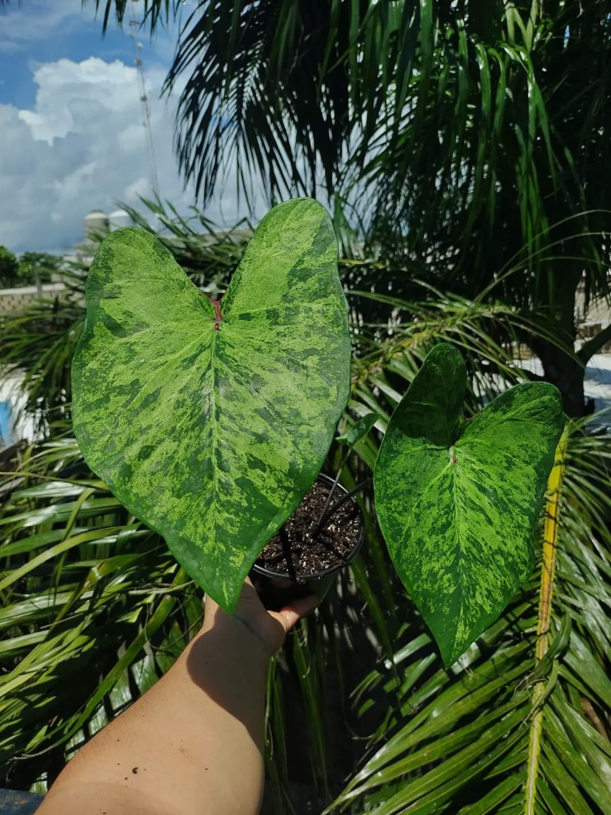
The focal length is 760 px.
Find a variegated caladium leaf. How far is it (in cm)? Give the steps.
Position in the image: (213, 387)
Opposite edges: (186, 570), (275, 207)
Apparent span = sqrt((275 - 186)^2 + (570 - 207)^2) = 374 px
Actual span ≈ 24.0 cm
Distance = focal length * actual span / apparent span = 760 * 24.0 / 374 = 48.8 cm
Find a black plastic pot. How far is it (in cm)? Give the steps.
Position in the image: (310, 584)
Opposite edges: (266, 607), (357, 505)
Apparent span = sqrt((357 - 266)^2 + (607 - 505)^2) = 137 px
Actual span ≈ 12.9 cm
Distance = focal length * actual span / apparent span = 760 * 12.9 / 137 = 71.6 cm
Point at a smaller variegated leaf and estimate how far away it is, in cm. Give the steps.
Position in the image: (464, 494)
Opposite edges: (450, 663), (457, 350)
Apparent span = sqrt((457 - 450)^2 + (663 - 350)^2) = 313 px
Actual span ≈ 21.6 cm
Distance = focal length * actual span / apparent span = 760 * 21.6 / 313 = 52.4 cm
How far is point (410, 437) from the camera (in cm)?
52.3
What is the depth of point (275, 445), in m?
0.467
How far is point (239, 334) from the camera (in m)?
0.513
